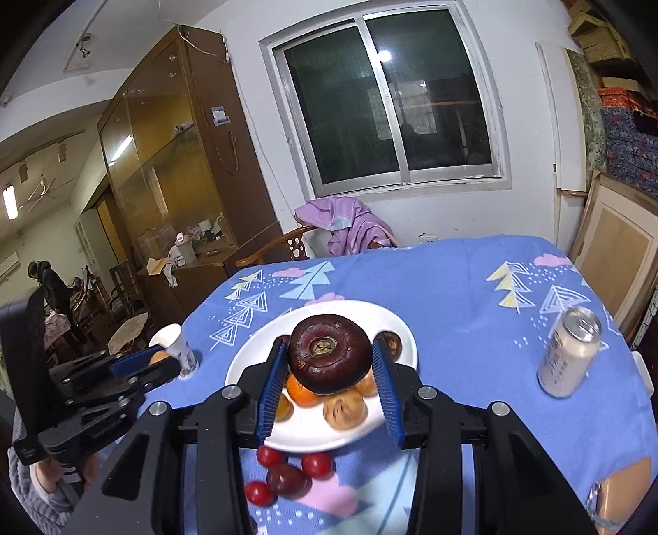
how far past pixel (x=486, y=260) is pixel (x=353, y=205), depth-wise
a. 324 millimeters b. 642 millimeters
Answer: b
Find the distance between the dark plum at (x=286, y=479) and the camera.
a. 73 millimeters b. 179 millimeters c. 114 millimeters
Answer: b
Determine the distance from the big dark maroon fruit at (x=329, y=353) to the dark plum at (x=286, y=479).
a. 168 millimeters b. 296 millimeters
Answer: a
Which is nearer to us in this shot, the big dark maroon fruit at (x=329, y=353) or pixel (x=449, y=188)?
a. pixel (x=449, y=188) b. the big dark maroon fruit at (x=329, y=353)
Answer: b
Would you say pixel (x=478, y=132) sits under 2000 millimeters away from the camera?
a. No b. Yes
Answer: b
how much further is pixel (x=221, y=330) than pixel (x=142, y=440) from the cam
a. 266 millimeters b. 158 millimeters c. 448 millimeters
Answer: c
